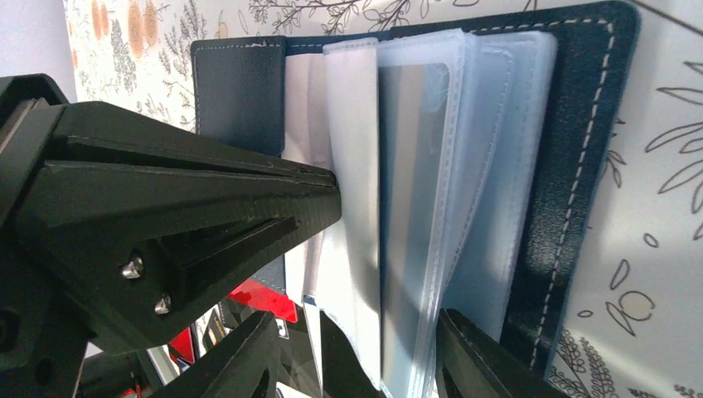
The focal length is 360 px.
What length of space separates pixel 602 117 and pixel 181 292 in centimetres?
12.4

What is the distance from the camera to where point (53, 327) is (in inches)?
3.38

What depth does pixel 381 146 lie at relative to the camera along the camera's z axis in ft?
0.317

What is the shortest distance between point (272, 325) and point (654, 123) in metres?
0.092

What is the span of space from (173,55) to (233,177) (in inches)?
7.05

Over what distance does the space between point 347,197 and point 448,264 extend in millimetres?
40

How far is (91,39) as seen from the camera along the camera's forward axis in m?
0.410

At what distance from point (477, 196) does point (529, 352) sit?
4.2 centimetres

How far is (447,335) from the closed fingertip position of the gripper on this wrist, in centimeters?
2.3

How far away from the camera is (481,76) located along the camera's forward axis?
75mm

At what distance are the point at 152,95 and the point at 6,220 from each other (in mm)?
240

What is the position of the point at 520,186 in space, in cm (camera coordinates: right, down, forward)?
(3.8, -0.4, 8.0)

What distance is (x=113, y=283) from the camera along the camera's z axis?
9.0cm

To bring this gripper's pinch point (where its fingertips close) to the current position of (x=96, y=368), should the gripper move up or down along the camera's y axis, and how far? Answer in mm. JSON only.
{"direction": "down", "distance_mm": 163}

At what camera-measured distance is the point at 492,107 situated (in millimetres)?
78

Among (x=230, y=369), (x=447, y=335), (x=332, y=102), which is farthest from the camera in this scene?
(x=332, y=102)

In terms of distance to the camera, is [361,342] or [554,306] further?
[361,342]

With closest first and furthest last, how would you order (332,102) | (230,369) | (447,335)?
1. (230,369)
2. (447,335)
3. (332,102)

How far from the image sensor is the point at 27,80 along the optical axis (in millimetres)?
115

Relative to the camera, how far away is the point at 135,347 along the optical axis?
4.37 inches

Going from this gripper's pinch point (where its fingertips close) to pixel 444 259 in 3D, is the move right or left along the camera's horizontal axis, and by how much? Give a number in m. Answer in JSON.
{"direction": "right", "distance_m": 0.020}

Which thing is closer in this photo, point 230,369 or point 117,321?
point 230,369

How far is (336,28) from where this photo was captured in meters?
0.121

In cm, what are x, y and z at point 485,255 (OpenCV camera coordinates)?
(3.3, 1.3, 8.8)

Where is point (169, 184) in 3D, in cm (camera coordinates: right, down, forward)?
(-4.7, -0.5, 9.1)

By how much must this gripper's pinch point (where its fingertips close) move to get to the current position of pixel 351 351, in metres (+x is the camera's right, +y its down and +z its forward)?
(-0.002, 0.025, 0.046)

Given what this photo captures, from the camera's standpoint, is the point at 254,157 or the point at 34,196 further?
the point at 254,157
